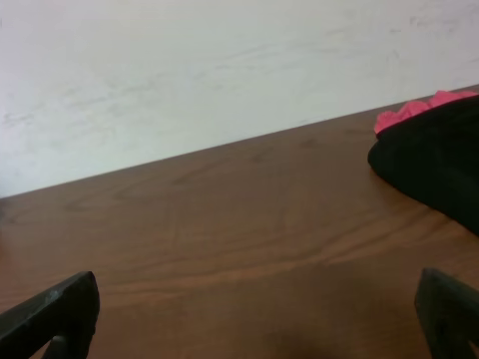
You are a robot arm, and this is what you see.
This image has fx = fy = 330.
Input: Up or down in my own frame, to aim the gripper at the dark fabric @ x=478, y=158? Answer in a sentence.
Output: For pointing at the dark fabric @ x=478, y=158, the required vertical shift in the tool frame is down.
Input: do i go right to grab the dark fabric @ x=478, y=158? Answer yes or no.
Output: yes
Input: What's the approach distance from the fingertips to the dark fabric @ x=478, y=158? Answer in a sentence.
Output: Depth-wise, along the approach, the dark fabric @ x=478, y=158 lies in front of the fingers by 27.4 centimetres.
